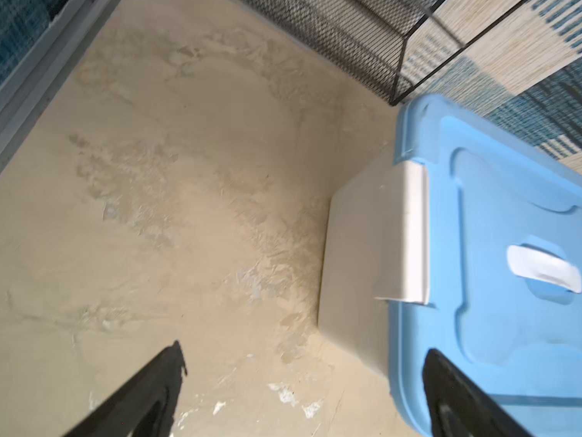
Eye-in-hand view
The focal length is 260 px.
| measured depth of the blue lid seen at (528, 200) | 24.0 centimetres |
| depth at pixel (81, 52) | 29.7 centimetres |
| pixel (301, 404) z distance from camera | 30.0 centimetres |
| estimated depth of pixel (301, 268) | 33.2 centimetres |
